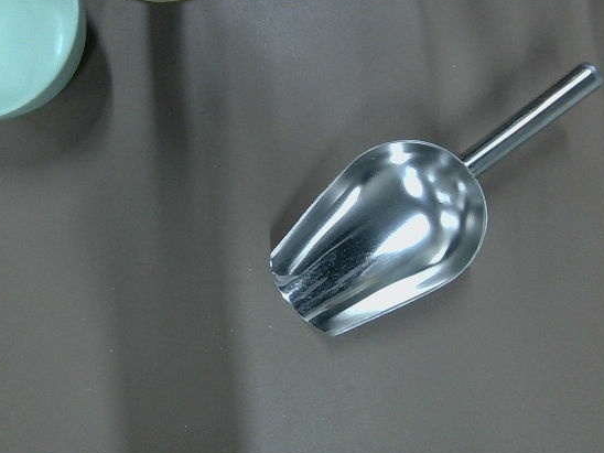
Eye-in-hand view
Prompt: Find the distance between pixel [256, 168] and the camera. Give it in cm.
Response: 36.0 centimetres

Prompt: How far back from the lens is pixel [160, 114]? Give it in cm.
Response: 35.9 centimetres

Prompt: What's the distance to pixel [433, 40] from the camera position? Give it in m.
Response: 0.359 metres

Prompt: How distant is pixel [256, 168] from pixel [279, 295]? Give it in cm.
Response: 9.2 centimetres

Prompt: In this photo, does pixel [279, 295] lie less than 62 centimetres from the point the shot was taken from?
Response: yes

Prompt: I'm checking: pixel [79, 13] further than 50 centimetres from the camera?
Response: no

